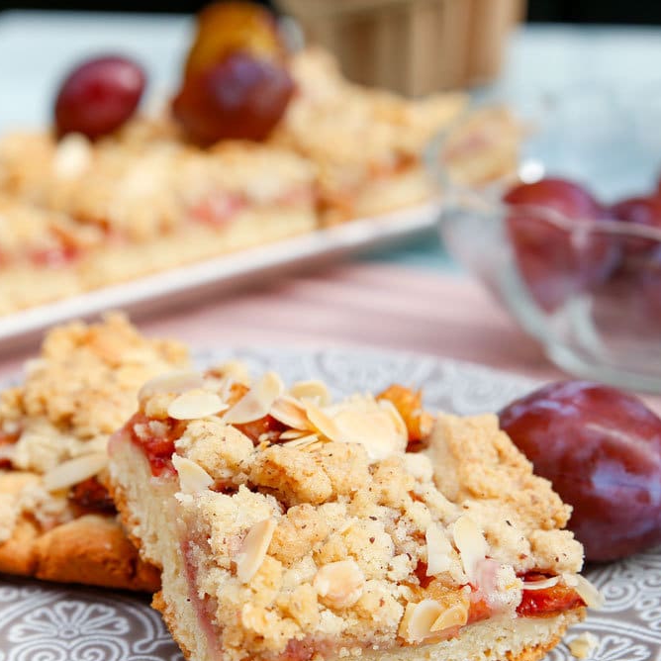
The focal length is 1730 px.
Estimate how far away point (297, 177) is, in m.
0.647
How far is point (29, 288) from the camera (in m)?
0.597
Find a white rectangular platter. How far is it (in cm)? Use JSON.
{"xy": [29, 322], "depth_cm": 57.0}
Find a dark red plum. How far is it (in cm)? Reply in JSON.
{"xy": [610, 464], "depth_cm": 42.0}
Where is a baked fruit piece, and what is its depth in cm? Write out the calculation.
Pixel: (340, 541)
Endpoints: (116, 495), (597, 595)
Apparent span = sqrt((597 - 116)^2 + (595 - 495)^2) = 491 px
Actual span: about 11.1 cm
Depth = focal length * actual span / apparent span = 1730 * 11.1 / 491 = 39.1 cm
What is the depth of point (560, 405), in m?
0.431
